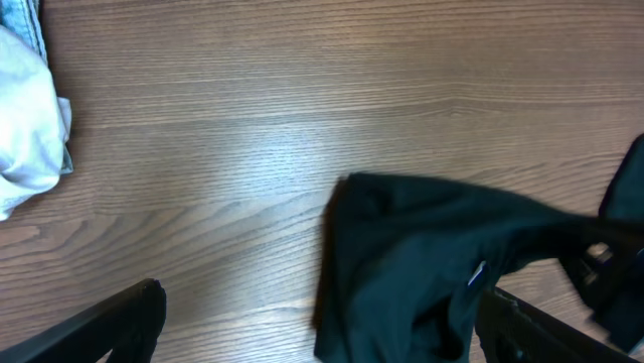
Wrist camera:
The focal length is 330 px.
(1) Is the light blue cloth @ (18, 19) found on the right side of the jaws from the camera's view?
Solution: no
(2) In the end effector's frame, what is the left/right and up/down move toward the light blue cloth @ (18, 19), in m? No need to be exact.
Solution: Go 0.26 meters left and 0.07 meters up.
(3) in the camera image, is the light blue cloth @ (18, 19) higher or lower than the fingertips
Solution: The light blue cloth @ (18, 19) is higher in the camera image.
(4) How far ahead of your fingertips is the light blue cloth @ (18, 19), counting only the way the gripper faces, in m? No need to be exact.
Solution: The light blue cloth @ (18, 19): 0.24 meters.
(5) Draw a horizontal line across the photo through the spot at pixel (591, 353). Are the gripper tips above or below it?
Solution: The gripper tips appear above the spot at pixel (591, 353) in the photo.
